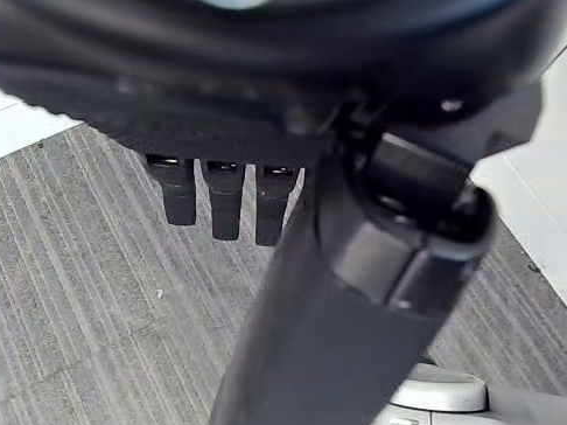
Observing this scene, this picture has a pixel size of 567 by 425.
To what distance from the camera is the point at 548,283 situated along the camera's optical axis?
25.73 inches

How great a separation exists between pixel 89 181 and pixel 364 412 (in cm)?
75.2

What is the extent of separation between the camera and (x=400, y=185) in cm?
5.4

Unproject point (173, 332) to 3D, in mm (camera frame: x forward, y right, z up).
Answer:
(606, -194, -211)

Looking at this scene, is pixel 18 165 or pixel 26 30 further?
pixel 18 165

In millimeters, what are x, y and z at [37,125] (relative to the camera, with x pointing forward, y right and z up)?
(709, -476, 166)

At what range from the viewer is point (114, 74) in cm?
4.7

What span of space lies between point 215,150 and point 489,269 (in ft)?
2.365

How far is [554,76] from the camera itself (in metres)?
0.510

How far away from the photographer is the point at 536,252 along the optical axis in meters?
0.682

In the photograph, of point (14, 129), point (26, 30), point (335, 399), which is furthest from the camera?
point (14, 129)

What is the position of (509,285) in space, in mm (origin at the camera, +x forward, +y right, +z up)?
(649, 421, -137)

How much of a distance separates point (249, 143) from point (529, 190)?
720 mm

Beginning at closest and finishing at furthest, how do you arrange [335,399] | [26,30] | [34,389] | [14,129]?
[26,30] → [335,399] → [34,389] → [14,129]

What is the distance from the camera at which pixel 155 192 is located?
0.699 metres

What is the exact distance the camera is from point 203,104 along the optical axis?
5.2cm

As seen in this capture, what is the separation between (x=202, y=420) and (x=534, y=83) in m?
0.643

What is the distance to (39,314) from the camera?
0.605 meters

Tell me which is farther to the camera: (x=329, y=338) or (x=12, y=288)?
(x=12, y=288)

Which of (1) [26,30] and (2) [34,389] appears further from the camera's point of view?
(2) [34,389]

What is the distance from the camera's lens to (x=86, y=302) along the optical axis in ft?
2.022

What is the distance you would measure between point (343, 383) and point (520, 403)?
28.0cm

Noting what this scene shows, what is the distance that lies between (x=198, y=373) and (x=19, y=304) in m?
0.338
